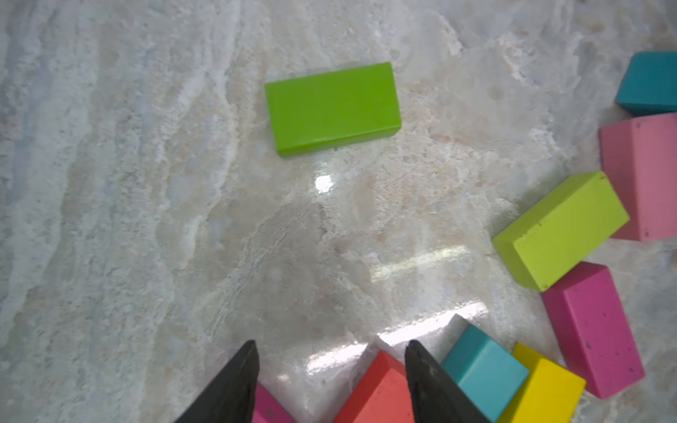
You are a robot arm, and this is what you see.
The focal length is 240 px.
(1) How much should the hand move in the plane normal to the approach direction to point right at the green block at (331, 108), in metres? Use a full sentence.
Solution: To line the gripper up with the green block at (331, 108) in its own frame, it should move 0.001m to the left and 0.080m up.
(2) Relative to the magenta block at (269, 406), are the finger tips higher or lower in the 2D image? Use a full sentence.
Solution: In the 2D image, the finger tips appear higher than the magenta block at (269, 406).
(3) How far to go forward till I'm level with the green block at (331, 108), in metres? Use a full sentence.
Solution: In the gripper's forward direction, the gap from the tips to the green block at (331, 108) measures 0.055m.
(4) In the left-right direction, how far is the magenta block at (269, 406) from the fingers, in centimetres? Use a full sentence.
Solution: With respect to the gripper tips, the lateral displacement of the magenta block at (269, 406) is 3.2cm to the left.
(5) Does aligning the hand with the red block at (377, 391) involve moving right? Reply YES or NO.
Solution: YES
